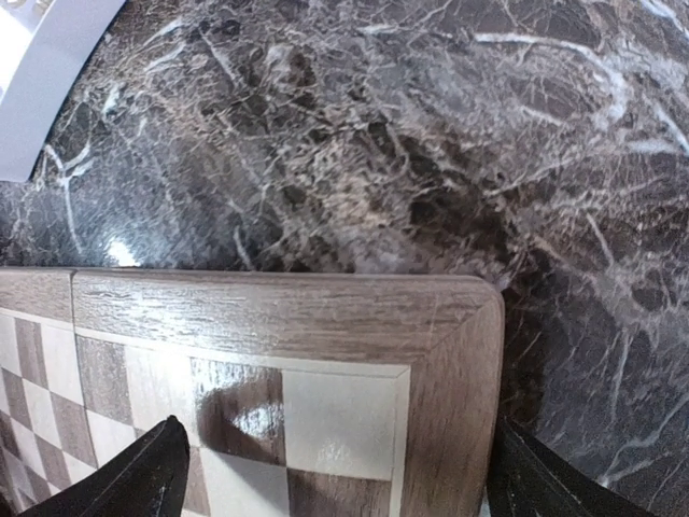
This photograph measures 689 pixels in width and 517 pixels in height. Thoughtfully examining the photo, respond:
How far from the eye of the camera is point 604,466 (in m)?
0.091

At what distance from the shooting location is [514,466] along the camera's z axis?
0.252 ft

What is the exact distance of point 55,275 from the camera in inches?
4.67

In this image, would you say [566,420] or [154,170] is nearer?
[566,420]

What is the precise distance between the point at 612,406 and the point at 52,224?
0.258 meters

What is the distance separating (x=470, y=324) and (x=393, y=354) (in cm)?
2.0

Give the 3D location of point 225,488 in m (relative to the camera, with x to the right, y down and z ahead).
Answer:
(-0.035, 0.073, 0.099)

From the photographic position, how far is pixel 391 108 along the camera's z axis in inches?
4.32

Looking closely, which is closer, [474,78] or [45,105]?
[474,78]

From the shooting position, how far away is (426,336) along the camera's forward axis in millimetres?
83

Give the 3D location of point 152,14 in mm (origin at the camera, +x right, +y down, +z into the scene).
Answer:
(-89, -119, 138)

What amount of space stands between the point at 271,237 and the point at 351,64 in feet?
0.213

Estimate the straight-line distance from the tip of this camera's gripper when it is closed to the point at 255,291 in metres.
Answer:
0.048

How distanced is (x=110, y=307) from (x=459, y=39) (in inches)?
5.82

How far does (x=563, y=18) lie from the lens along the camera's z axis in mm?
93

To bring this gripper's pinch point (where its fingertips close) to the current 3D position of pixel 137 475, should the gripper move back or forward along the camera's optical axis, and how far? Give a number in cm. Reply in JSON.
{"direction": "back", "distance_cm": 2.6}

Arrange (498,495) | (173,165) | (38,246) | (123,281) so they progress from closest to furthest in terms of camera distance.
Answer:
(498,495) < (123,281) < (173,165) < (38,246)

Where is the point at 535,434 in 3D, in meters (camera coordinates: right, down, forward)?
(0.065, 0.057, 0.098)

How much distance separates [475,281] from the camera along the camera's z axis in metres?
0.083

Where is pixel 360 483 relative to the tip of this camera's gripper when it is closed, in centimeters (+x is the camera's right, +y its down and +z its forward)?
(0.7, 0.9, -0.6)

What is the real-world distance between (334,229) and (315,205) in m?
0.010

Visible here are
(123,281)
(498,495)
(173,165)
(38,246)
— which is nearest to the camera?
(498,495)

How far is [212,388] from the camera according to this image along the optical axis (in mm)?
98

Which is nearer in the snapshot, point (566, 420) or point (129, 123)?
point (566, 420)

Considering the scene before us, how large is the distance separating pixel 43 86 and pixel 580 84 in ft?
0.792

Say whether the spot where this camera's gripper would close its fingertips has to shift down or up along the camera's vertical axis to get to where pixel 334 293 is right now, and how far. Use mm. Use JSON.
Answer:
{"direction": "up", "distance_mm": 44}

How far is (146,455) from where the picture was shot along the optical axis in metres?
0.074
